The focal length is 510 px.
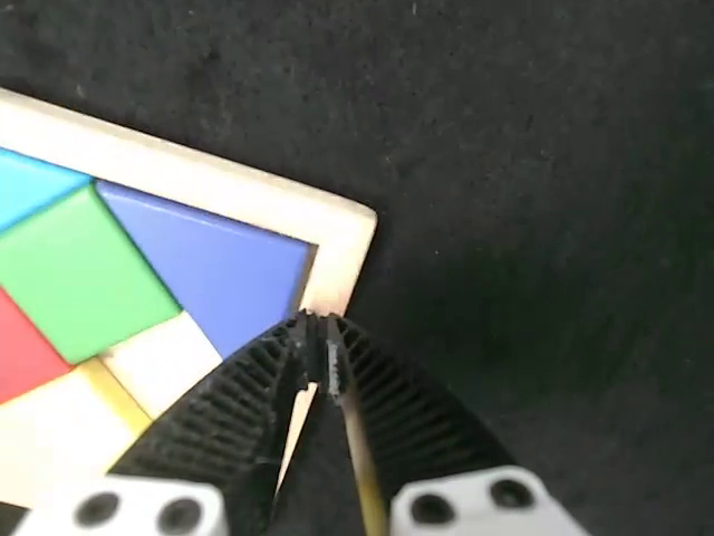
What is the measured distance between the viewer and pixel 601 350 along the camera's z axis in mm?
133

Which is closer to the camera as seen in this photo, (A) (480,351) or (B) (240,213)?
(B) (240,213)

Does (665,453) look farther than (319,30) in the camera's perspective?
Yes

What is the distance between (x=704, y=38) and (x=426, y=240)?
0.07 meters

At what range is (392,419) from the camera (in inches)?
3.71

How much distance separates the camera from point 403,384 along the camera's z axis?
0.10m

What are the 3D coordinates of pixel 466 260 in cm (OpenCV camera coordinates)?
(2.8, 0.0, 12.3)

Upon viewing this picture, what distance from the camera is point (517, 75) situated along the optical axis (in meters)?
0.10

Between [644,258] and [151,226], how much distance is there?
0.378ft

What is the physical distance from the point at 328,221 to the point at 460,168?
1.26 inches

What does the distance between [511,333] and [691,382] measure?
53 mm

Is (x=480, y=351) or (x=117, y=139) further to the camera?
(x=480, y=351)

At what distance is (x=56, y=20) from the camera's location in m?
0.10

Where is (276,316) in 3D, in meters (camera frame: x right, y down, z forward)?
(-0.018, 0.014, 0.122)

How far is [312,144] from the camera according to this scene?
112mm

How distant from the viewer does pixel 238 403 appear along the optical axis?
0.10 meters

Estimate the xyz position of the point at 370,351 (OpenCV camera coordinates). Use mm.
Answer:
(5, 20, 113)

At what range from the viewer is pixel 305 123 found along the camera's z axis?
4.33 inches

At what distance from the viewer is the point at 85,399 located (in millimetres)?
133

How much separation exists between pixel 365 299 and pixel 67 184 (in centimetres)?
7.2

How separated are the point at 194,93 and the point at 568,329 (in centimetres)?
10.6
